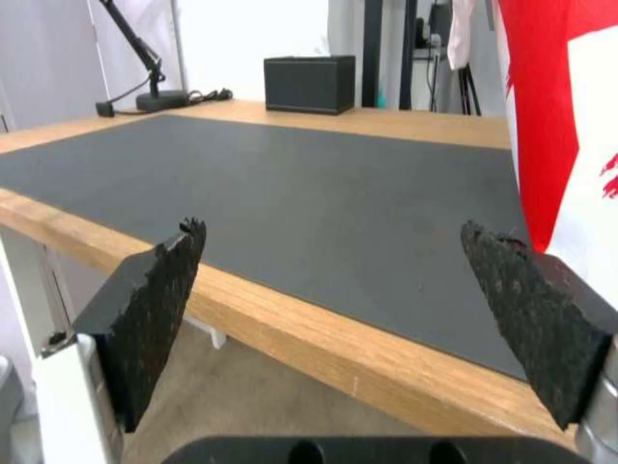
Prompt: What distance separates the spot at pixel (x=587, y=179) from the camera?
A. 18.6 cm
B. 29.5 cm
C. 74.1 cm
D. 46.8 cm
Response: A.

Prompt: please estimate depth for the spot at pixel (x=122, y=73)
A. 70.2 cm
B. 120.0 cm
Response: B.

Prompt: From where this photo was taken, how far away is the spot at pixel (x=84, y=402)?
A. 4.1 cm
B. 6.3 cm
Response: B.

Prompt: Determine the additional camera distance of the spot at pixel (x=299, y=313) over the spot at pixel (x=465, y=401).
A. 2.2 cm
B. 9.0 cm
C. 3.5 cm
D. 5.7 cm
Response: D.

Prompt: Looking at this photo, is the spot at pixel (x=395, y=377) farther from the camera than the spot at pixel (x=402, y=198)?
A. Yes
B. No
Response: B.

